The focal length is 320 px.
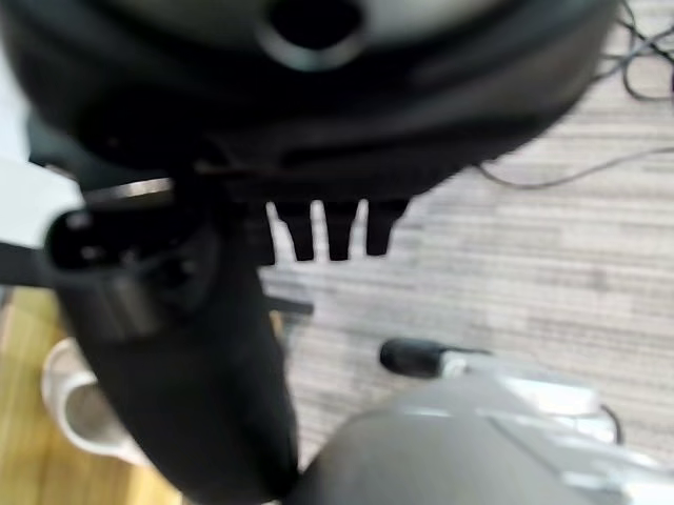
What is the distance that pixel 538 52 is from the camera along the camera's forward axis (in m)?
0.043

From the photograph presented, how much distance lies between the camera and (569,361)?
0.488m

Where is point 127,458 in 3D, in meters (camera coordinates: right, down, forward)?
(-0.234, 0.219, 0.353)

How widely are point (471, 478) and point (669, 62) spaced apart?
0.751 meters

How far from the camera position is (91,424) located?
1.140 feet

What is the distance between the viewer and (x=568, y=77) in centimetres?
4.6

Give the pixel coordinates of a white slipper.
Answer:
(79,411)

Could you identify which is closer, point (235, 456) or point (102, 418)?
point (235, 456)

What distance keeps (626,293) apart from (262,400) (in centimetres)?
61.2

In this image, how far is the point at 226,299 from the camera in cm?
6.1

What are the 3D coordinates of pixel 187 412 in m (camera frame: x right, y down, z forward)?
(-0.030, 0.030, 0.063)

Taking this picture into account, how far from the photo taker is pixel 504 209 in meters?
0.547

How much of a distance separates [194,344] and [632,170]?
0.682m

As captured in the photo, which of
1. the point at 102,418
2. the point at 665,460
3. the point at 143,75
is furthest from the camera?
the point at 665,460

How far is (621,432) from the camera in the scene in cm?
45.6

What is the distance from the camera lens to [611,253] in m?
0.495

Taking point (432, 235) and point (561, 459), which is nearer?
point (561, 459)

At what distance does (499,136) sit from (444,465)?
3.55 inches
